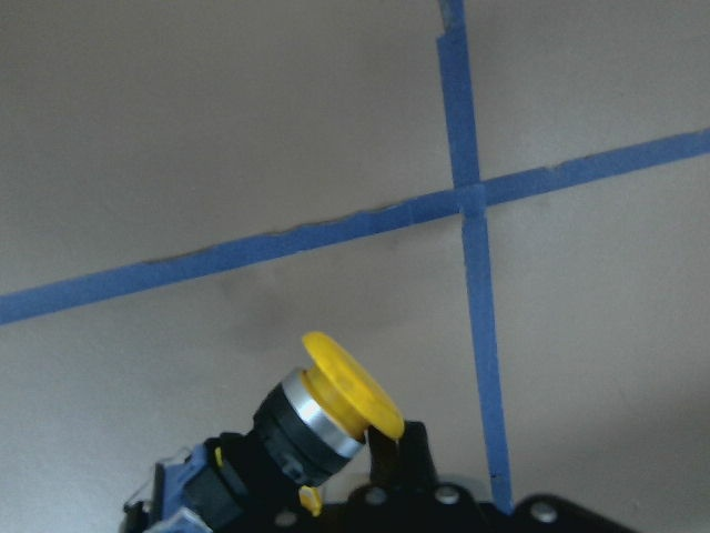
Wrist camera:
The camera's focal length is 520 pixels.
<question>please estimate depth for the surface at [253, 328]
[A] 114 millimetres
[B] 190 millimetres
[C] 315 millimetres
[D] 524 millimetres</question>
<answer>B</answer>
<question>please estimate depth for the surface at [392, 38]
[A] 159 millimetres
[B] 105 millimetres</question>
<answer>A</answer>
<question>please estimate depth for the surface at [365, 194]
[A] 177 millimetres
[B] 82 millimetres</question>
<answer>A</answer>
